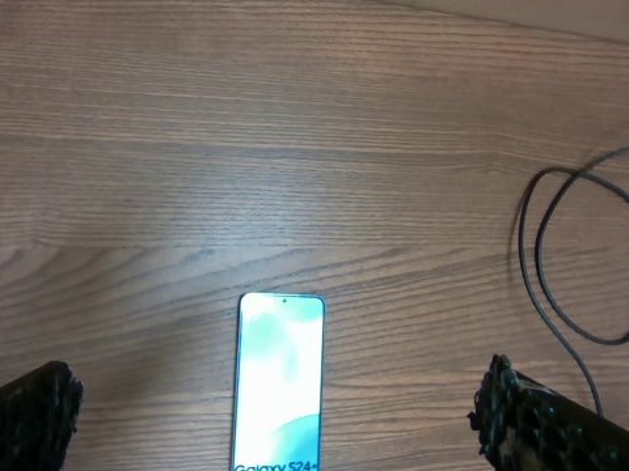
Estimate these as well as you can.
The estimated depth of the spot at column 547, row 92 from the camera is 50.6 cm.
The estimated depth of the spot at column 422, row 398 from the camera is 41.1 cm.
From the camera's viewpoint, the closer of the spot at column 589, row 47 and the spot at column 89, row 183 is the spot at column 89, row 183.
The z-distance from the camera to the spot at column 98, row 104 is 34.3 cm.
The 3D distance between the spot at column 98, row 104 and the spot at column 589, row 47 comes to 55.9 cm.
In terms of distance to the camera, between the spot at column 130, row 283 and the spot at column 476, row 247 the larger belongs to the spot at column 476, row 247.
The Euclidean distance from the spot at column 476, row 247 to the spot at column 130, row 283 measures 33.6 cm.
